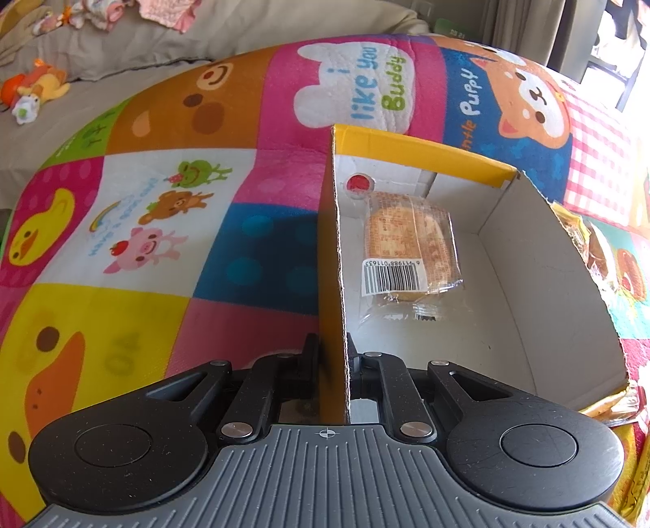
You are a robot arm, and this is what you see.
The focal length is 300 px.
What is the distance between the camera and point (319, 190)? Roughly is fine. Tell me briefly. Along the camera's viewing axis, point (319, 190) is 26 cm out.
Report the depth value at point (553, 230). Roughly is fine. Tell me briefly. The camera is separated from point (553, 230) by 15 cm.
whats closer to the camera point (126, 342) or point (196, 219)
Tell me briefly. Out of point (126, 342) and point (196, 219), closest to the camera is point (126, 342).
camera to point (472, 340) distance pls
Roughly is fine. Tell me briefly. Seen from the camera, point (472, 340) lies at a depth of 17 cm.
